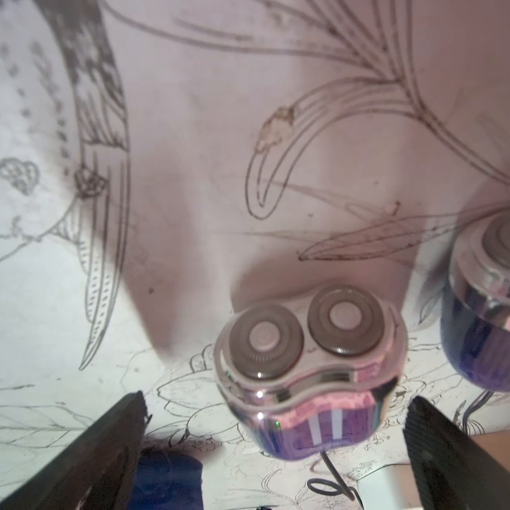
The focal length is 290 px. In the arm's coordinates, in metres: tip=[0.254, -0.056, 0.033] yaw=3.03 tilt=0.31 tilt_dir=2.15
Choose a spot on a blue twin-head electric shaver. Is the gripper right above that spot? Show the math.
Blue twin-head electric shaver: pixel (306, 375)
Where the gripper would land: (277, 411)
Gap right in the image ≈ 0.008 m
Gap up in the image ≈ 0.028 m
Image right, in the arm's axes = (cos(yaw), sin(yaw)) = (cos(3.03), sin(3.03)) = (-0.994, 0.111)
Image up, in the arm's axes = (-sin(yaw), cos(yaw)) = (-0.111, -0.994)
Move = gap right × image right + gap up × image up = 0.008 × (-0.994, 0.111) + 0.028 × (-0.111, -0.994) = (-0.011, -0.027) m
New position = tip + move = (0.254, -0.056) + (-0.011, -0.027) = (0.243, -0.083) m
Length of the move = √((-0.011)² + (-0.027)²) = 0.029 m
Lined up (within 0.02 m)? 0.029 ≥ 0.02, so no
